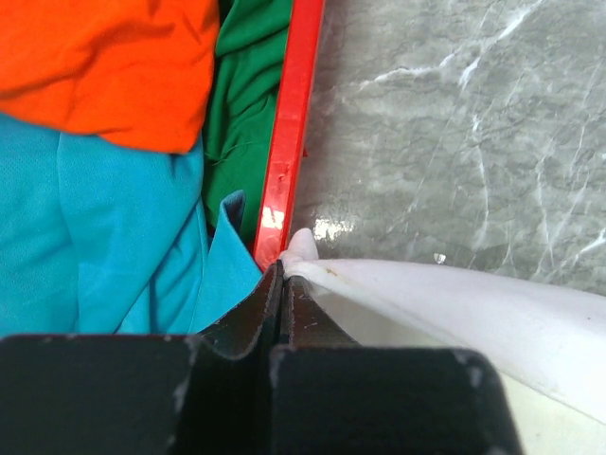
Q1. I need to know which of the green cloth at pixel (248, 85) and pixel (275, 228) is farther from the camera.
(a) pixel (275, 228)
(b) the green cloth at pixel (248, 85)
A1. b

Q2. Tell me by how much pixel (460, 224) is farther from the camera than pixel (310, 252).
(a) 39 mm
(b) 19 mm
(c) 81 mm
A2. a

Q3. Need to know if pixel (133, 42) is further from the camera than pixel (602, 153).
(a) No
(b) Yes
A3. a

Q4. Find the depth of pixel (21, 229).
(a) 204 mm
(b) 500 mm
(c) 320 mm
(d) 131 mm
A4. a

